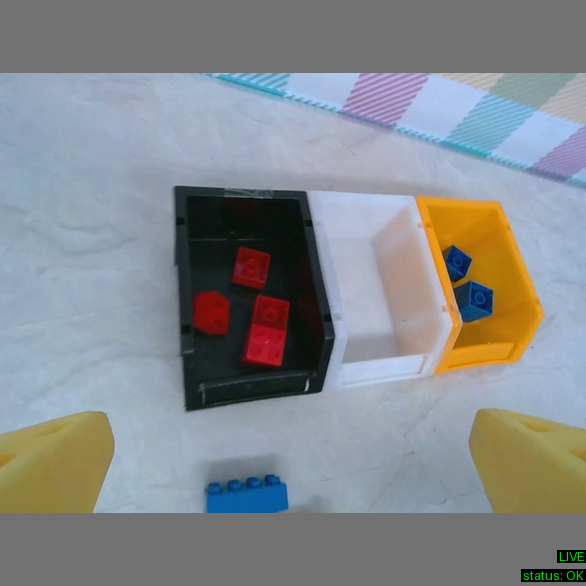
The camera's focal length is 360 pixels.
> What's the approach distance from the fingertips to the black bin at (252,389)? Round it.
0.17m
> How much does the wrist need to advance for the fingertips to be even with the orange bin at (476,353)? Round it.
0.24m
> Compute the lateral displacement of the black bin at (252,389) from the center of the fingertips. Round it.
left: 0.03m
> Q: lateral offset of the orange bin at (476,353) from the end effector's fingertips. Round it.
right: 0.20m
